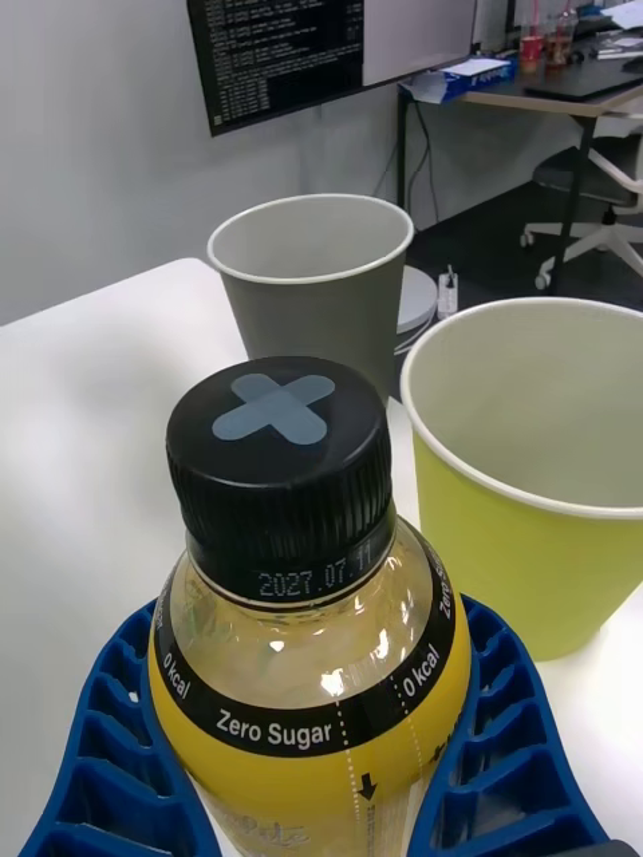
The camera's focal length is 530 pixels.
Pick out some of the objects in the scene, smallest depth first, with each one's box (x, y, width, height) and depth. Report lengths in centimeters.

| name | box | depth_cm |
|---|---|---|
| lime green paper cup | [402, 297, 241, 362] | 46.1 |
| desk | [0, 260, 643, 597] | 57.5 |
| gray paper cup | [208, 194, 206, 208] | 65.9 |
| black monitor | [188, 0, 289, 135] | 146.0 |
| desk | [397, 76, 246, 219] | 176.7 |
| black laptop | [524, 59, 119, 43] | 176.7 |
| office chair | [521, 134, 122, 155] | 189.9 |
| plastic drink cup | [520, 35, 24, 39] | 194.8 |
| white round device | [397, 265, 41, 70] | 224.0 |
| white power strip | [437, 265, 22, 55] | 231.4 |

